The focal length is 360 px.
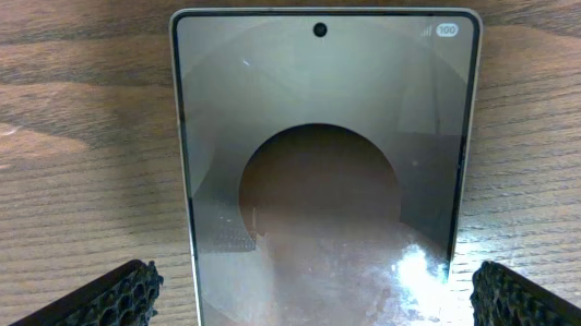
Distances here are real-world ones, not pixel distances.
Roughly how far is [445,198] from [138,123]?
3.78 inches

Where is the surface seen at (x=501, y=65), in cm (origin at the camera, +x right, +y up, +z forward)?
(5.8, 2.7, 9.3)

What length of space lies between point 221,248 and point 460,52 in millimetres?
93

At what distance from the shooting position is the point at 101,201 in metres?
0.12

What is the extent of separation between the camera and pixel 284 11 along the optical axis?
9.6cm

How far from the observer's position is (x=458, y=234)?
10.8cm

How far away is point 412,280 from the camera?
113 mm

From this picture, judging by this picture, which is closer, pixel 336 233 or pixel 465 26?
pixel 465 26

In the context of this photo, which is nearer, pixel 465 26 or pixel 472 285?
pixel 465 26

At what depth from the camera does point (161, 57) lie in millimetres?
105

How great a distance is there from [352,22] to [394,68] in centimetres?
1.7

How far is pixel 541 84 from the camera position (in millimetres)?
93

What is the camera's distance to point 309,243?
0.11 metres

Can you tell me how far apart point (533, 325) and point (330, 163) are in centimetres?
6.3

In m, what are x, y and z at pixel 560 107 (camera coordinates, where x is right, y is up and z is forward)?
(0.076, 0.016, 0.094)

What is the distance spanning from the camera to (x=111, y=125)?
112 millimetres

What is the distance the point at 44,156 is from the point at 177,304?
6.6 centimetres

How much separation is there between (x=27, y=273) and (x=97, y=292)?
0.243 feet

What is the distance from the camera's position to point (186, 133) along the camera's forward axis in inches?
4.29

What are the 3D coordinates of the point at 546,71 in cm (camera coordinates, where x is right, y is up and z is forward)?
(7.1, 2.5, 9.2)
